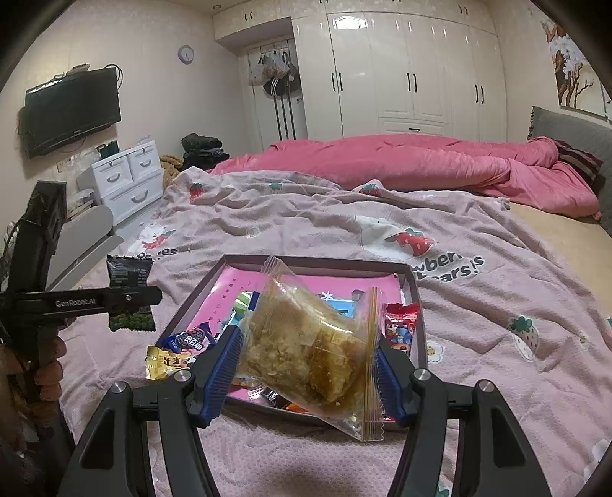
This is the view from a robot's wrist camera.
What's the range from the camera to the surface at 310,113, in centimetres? Around 220.1 centimetres.
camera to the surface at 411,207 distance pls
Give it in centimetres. Its depth is about 49.5 centimetres.
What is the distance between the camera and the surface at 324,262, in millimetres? Approximately 357 millimetres.
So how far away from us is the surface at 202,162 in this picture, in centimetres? About 183.7 centimetres.
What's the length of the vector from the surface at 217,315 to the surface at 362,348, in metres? My estimate is 0.278 metres.
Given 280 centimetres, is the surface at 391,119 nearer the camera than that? yes
